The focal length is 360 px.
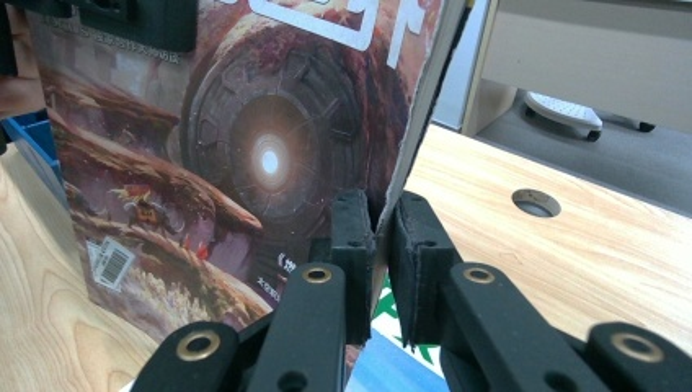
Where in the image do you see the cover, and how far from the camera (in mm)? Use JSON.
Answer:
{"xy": [245, 147], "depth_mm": 133}

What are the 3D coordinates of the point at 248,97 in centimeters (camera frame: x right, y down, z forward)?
(-3.3, -3.3, 12.0)

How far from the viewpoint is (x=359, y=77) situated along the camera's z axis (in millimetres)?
95

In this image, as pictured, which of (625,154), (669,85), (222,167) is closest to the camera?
(222,167)

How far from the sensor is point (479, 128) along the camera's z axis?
5.746 ft

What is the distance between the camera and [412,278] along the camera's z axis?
7.9 cm

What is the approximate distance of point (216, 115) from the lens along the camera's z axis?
0.133m

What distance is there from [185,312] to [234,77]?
0.140 metres

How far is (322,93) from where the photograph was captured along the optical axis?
0.103 m

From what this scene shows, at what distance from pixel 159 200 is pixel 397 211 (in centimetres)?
13.2

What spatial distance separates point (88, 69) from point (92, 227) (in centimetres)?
9.3

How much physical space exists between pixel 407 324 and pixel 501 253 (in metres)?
0.272

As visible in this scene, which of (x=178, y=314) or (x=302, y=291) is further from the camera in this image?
(x=178, y=314)

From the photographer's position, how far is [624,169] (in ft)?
5.070

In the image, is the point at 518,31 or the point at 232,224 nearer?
the point at 232,224

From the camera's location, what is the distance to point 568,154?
1634mm

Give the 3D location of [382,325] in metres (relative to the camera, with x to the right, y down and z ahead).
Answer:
(0.027, 0.095, 0.258)

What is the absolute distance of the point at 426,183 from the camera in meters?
0.408
